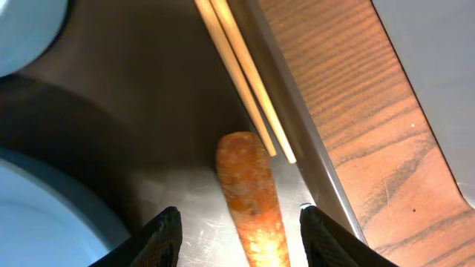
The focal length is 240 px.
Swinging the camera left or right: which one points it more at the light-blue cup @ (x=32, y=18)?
Left.
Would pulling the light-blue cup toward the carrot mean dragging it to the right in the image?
Yes.
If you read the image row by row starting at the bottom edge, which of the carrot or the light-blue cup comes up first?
The carrot.
